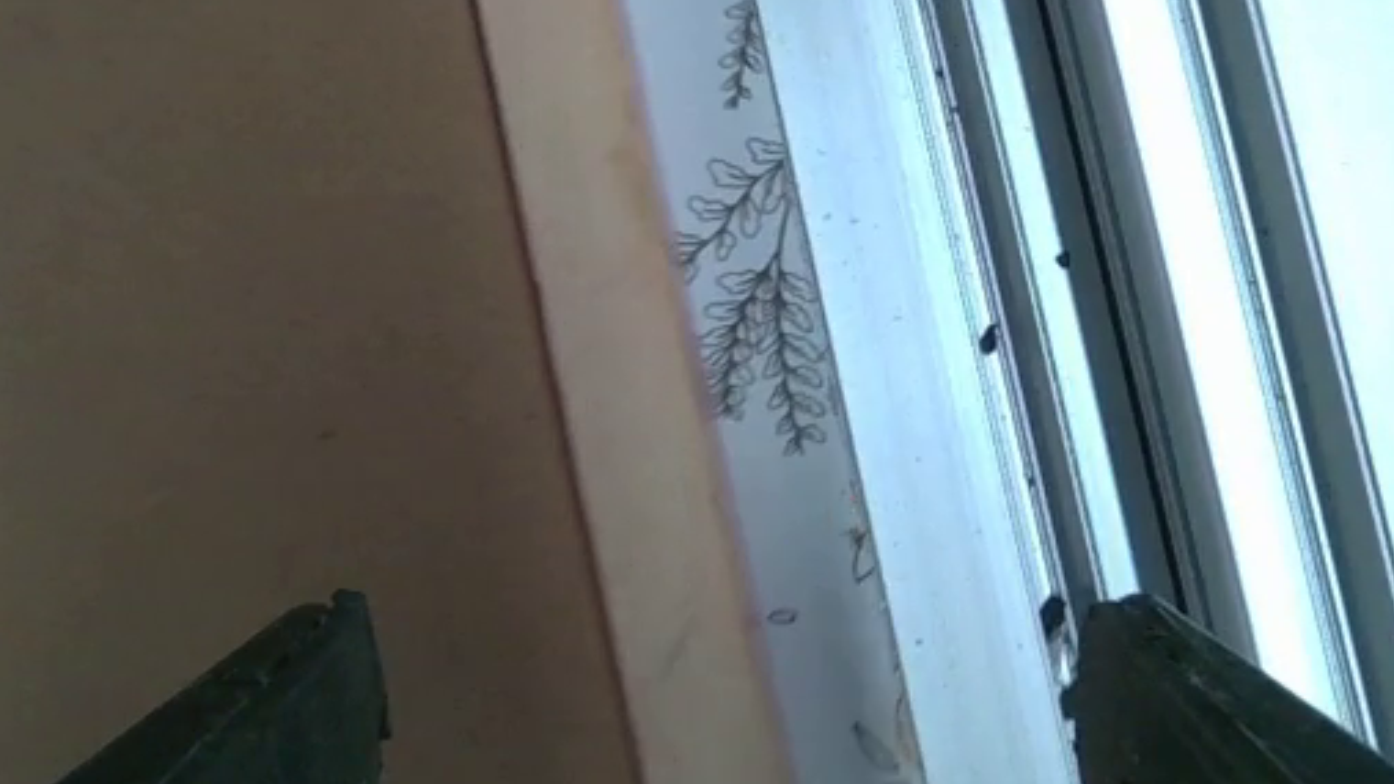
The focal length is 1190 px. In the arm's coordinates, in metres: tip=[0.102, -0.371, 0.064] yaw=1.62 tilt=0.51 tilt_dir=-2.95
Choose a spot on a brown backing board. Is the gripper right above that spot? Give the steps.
Brown backing board: at (42, 358)
Spot straight below the gripper: (758, 536)
Gap right in the picture ~ -0.091 m
Gap up in the picture ~ 0.024 m
Picture right, in the arm's axes = (cos(yaw), sin(yaw)) = (cos(1.62), sin(1.62)) = (-0.049, 0.999)
Picture up, in the arm's axes = (-sin(yaw), cos(yaw)) = (-0.999, -0.049)
Move = gap right * picture right + gap up * picture up = -0.091 * (-0.049, 0.999) + 0.024 * (-0.999, -0.049) = (-0.020, -0.092) m
Target = tip + move = (0.102, -0.371) + (-0.020, -0.092) = (0.082, -0.463) m
Distance to move = sqrt((-0.020)**2 + (-0.092)**2) = 0.094 m
Lined up (within 0.02 m)? 0.094 >= 0.02, so no
